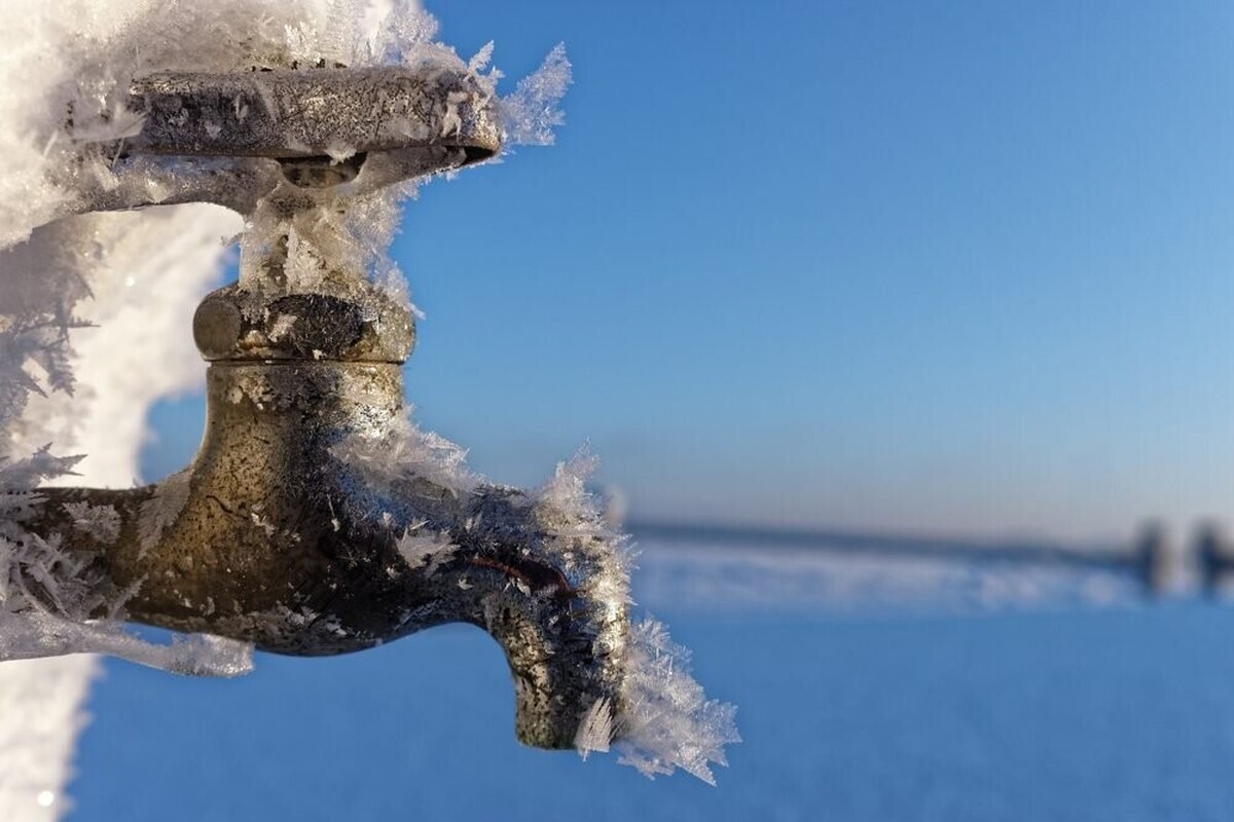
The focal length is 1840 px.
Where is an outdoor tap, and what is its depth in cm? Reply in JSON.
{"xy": [328, 413], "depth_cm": 25.9}
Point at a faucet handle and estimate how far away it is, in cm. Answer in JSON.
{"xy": [291, 134], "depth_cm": 24.2}
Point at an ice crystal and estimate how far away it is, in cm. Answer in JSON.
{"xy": [538, 103], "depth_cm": 25.1}
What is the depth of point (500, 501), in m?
0.258
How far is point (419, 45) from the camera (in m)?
0.255
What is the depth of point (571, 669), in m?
0.252
